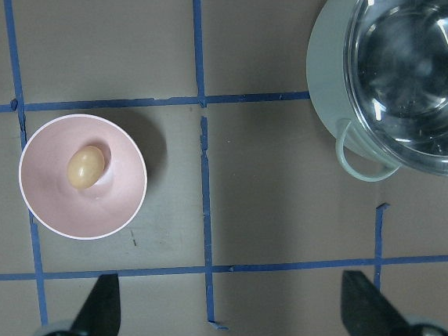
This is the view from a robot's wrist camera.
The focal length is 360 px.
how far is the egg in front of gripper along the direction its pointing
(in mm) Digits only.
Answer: 290
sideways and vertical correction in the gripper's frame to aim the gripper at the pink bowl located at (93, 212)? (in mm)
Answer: left by 152, down by 56
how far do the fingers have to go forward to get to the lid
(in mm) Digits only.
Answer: 285
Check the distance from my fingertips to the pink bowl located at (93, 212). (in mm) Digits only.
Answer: 346
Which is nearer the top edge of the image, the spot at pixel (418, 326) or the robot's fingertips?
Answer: the robot's fingertips
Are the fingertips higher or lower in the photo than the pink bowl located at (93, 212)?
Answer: lower
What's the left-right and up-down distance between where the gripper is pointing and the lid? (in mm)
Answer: right by 216, up by 159
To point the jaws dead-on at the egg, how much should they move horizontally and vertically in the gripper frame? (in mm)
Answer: left by 154, up by 10
